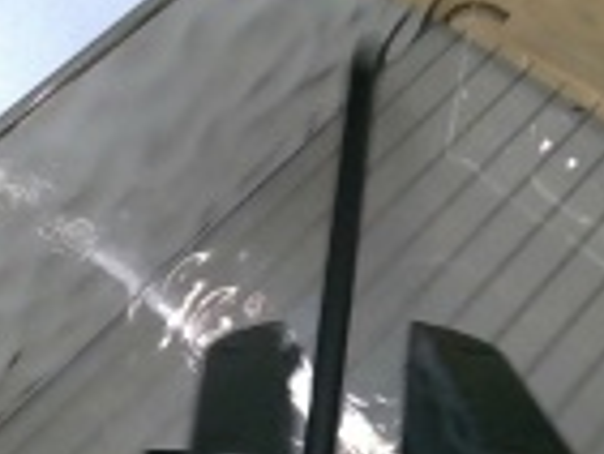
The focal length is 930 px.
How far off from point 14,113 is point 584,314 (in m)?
0.132

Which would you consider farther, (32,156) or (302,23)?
(302,23)

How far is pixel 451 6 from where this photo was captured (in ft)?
0.849

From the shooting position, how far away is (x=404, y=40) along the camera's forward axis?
0.254 meters

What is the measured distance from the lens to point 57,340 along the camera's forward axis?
0.662ft

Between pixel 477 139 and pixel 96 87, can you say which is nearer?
pixel 96 87

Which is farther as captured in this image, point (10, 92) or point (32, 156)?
point (10, 92)

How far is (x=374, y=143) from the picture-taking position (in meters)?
0.239

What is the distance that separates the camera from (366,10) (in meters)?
0.231

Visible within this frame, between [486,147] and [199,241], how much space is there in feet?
0.247

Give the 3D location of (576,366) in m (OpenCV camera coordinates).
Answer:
(0.060, 0.031, 0.207)

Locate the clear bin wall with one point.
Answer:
[53,246]

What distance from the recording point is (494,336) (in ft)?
0.692

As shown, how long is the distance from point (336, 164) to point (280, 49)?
0.125ft

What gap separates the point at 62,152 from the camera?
0.169 meters

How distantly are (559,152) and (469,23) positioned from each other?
0.046m

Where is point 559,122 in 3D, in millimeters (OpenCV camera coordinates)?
(64, -26, 242)

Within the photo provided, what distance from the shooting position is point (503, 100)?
246 mm
